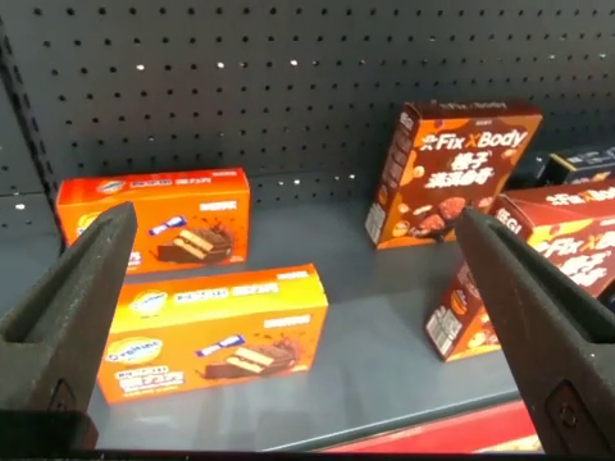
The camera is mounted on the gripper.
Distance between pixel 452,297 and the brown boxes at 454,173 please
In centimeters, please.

14.8

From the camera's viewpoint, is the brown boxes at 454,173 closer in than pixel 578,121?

Yes

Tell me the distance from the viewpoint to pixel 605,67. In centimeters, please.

56.2

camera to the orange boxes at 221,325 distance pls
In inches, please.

11.8

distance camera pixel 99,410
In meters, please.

0.333

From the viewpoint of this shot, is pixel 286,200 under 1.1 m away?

Yes

